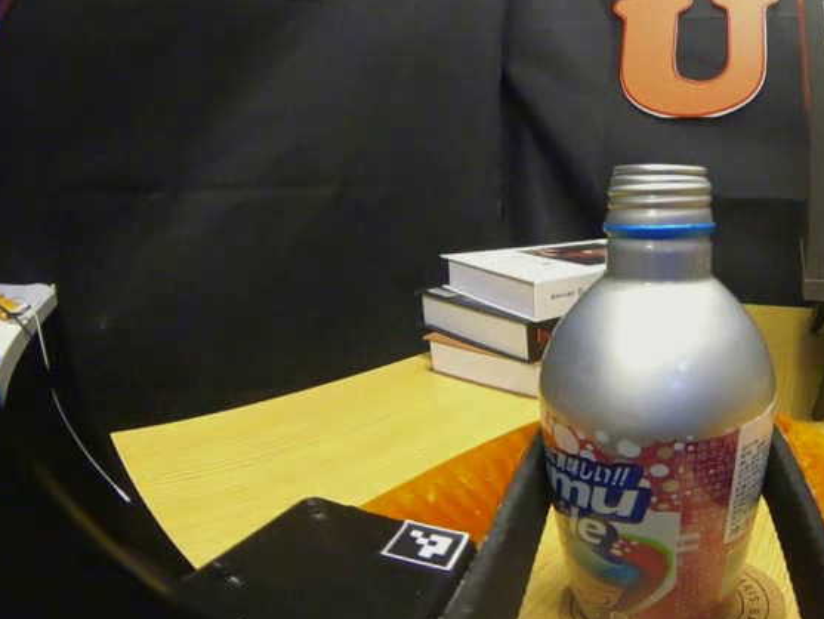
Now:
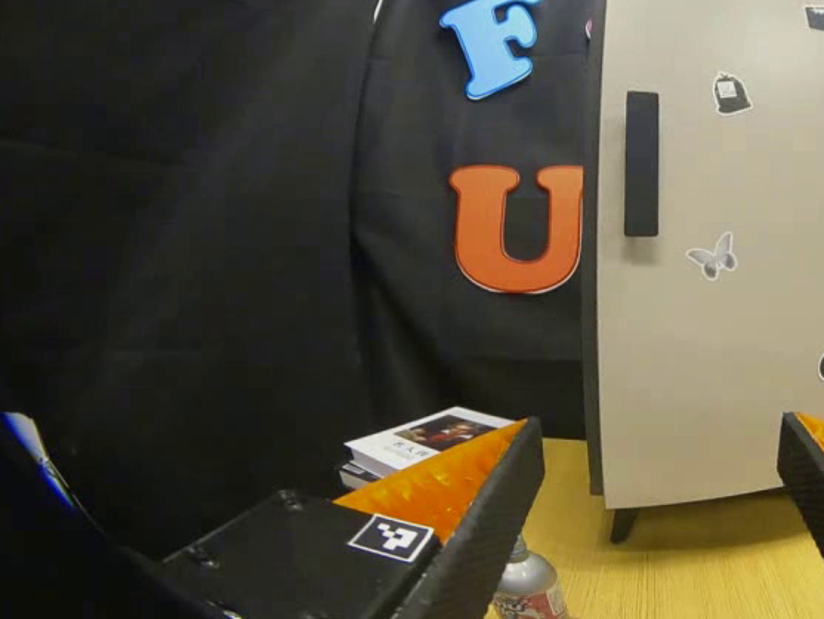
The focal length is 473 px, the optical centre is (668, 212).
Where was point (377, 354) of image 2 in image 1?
[521, 200]
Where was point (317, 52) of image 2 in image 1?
out of view
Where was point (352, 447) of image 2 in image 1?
[463, 263]
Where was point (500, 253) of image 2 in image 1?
[673, 75]
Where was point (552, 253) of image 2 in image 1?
[733, 72]
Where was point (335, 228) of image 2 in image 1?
[483, 65]
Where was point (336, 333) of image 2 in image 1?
[474, 177]
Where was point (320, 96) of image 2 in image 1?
out of view
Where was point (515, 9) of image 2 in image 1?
out of view
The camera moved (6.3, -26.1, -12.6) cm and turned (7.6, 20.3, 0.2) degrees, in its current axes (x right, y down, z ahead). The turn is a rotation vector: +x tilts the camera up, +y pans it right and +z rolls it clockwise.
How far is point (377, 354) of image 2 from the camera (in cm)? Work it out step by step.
In image 1: (521, 200)
Lens distortion: too large to triangulate
Depth by eye ≈ 86.6 cm
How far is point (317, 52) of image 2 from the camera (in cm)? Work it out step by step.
In image 1: out of view, so can't triangulate
Depth by eye ≈ 76.6 cm
